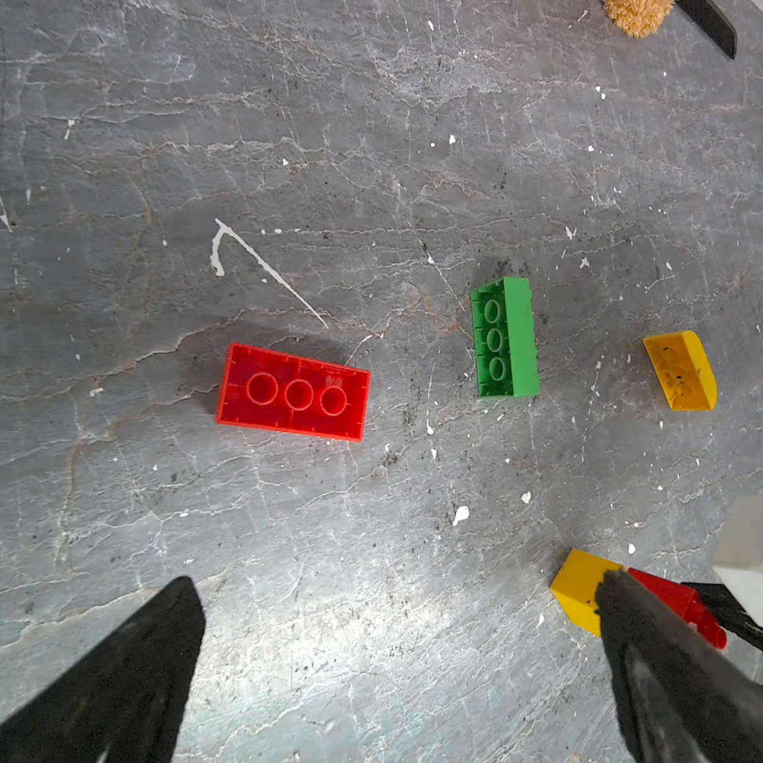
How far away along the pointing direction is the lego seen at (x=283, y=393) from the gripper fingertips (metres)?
About 0.099 m along the axis.
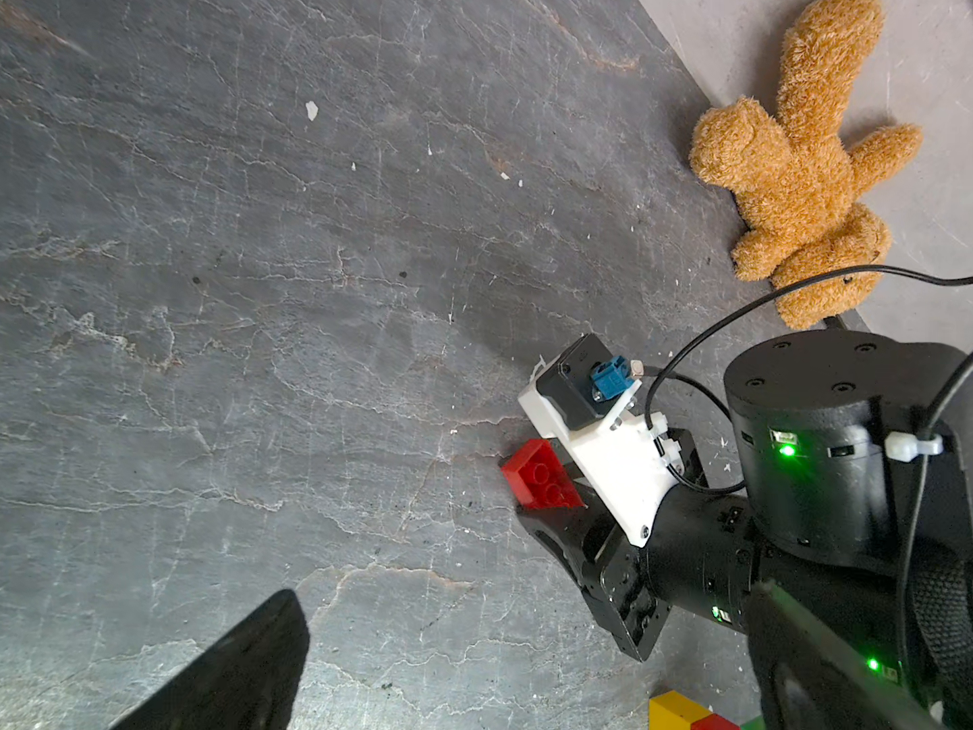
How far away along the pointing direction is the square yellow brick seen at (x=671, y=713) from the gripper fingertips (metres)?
About 0.134 m along the axis.
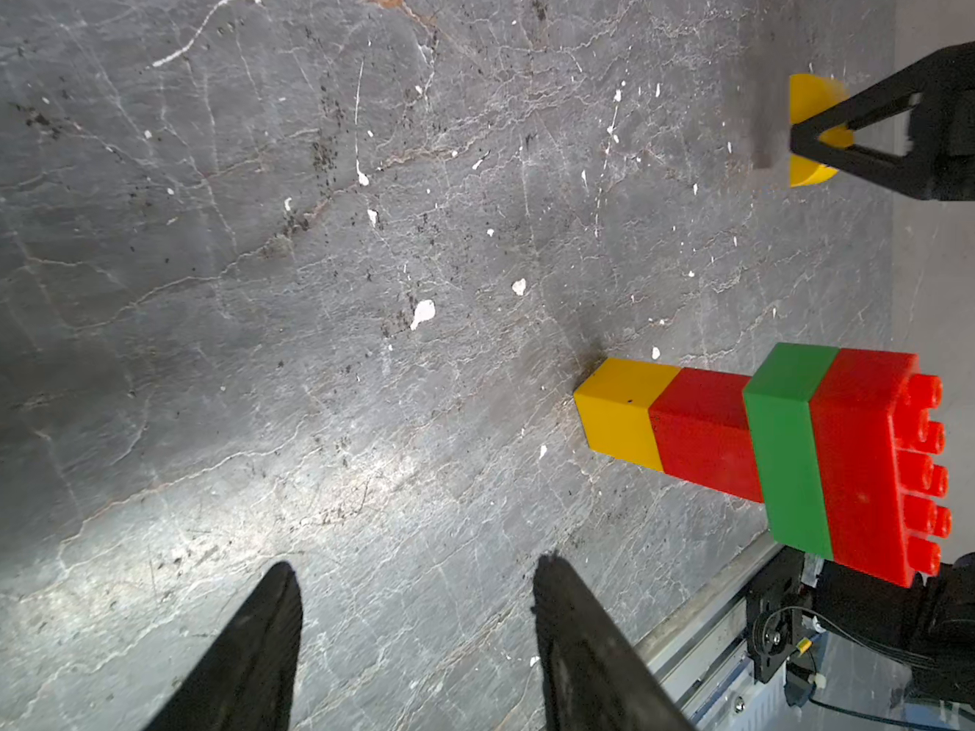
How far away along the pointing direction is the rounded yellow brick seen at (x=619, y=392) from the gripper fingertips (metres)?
About 0.121 m along the axis.
